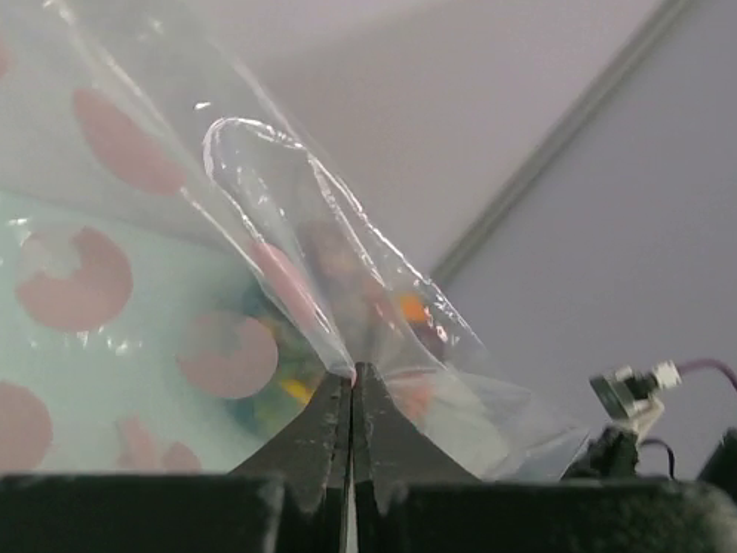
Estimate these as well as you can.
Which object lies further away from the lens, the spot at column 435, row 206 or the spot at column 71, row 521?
spot at column 435, row 206
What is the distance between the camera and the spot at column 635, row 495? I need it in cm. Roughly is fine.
3
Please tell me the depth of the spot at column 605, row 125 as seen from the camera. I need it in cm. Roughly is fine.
98
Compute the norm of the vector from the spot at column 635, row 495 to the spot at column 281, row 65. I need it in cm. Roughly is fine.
70
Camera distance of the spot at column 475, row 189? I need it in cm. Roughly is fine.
98
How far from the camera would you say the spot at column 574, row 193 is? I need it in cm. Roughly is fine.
100
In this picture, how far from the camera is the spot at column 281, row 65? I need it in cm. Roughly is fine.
68
